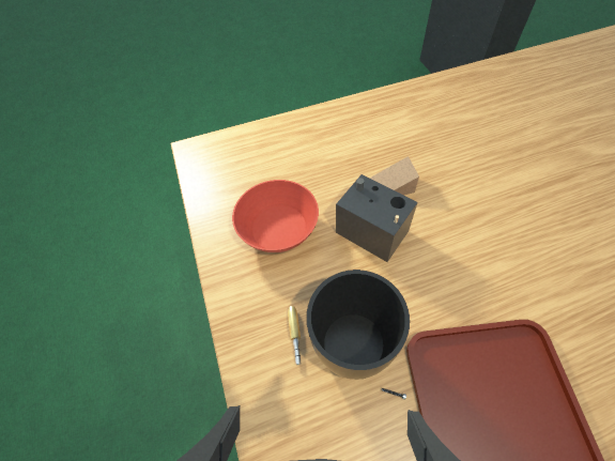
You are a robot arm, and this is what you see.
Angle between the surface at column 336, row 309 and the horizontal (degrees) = 79
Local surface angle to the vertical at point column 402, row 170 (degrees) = 63
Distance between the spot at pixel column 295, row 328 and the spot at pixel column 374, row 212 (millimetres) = 169
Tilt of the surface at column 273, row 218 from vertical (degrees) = 90
